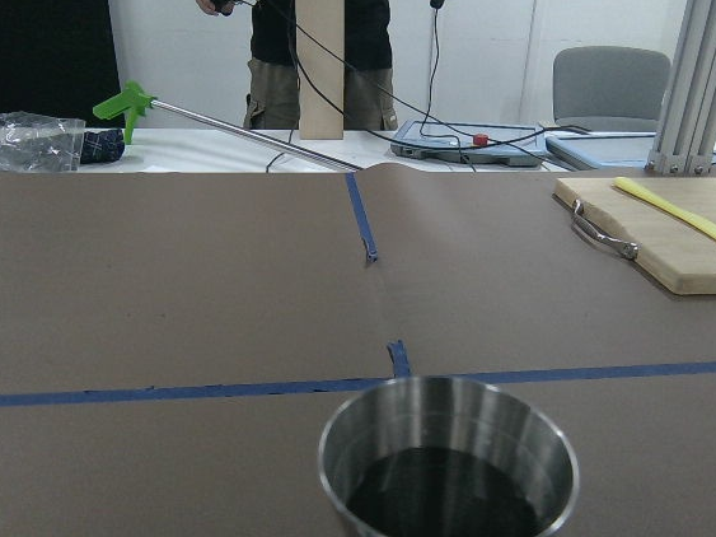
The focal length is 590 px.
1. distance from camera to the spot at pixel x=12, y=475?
approx. 26.3 centimeters
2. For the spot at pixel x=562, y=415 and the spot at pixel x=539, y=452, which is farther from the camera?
the spot at pixel x=562, y=415
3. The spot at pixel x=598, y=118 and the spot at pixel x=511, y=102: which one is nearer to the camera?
the spot at pixel x=598, y=118
